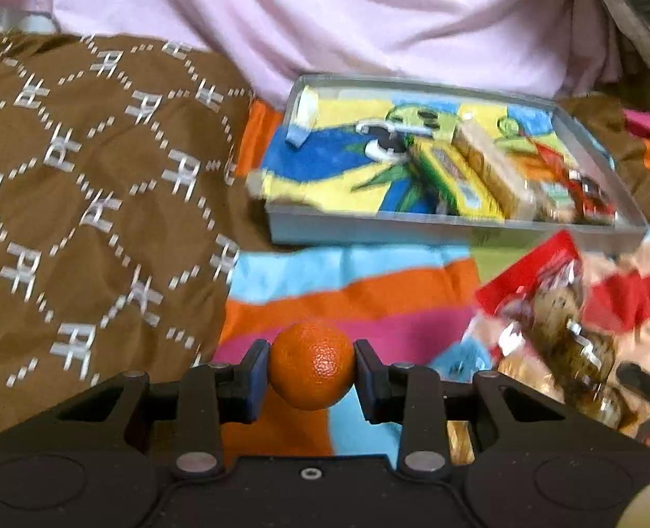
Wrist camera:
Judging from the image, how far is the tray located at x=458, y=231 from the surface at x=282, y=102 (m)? 0.280
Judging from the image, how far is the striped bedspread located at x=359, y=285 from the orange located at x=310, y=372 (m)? 0.170
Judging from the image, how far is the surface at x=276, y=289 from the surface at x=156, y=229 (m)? 0.103
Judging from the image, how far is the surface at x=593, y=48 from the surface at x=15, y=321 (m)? 0.786
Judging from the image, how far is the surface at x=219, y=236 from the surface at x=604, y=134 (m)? 0.448
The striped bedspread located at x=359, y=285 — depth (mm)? 292
